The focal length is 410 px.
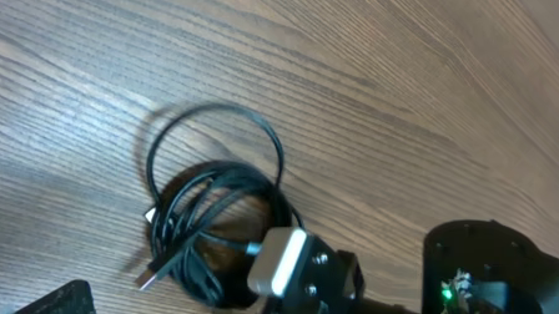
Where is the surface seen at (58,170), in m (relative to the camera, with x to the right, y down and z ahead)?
(-0.148, 0.009, 0.268)

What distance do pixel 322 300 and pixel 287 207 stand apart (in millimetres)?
138

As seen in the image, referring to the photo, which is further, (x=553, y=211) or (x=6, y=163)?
(x=553, y=211)

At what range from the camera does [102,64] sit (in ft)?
0.924

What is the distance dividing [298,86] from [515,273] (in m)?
0.242

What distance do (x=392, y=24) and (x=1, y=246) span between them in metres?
0.413

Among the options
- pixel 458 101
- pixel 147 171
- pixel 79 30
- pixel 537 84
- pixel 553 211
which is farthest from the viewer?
pixel 553 211

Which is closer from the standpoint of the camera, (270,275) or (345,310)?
(270,275)

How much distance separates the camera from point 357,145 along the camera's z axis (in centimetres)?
42.8

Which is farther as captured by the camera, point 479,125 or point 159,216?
point 479,125

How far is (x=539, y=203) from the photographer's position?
0.682 meters

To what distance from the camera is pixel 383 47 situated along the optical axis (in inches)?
17.45

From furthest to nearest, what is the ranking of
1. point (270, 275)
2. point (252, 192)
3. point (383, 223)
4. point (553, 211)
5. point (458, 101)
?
point (553, 211), point (458, 101), point (383, 223), point (252, 192), point (270, 275)

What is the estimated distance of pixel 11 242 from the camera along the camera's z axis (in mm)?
255

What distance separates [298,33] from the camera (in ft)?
1.235

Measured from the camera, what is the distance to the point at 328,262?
0.819 feet

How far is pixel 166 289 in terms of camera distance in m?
0.316

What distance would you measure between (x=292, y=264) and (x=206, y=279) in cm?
12.4

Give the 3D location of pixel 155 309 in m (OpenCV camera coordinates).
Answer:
(-0.097, 0.119, 0.312)

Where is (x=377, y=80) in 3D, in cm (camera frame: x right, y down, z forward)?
(10.6, -8.3, 44.1)

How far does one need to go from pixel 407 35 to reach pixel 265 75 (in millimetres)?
203

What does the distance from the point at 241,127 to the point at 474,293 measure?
0.717ft

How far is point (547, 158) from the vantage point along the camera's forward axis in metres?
0.692
